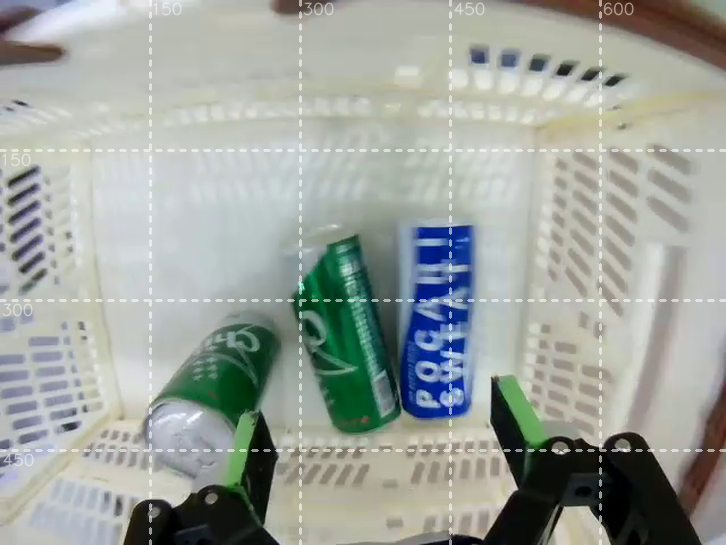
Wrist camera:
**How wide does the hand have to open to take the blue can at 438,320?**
4.0 cm

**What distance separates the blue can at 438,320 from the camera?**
22.1 cm

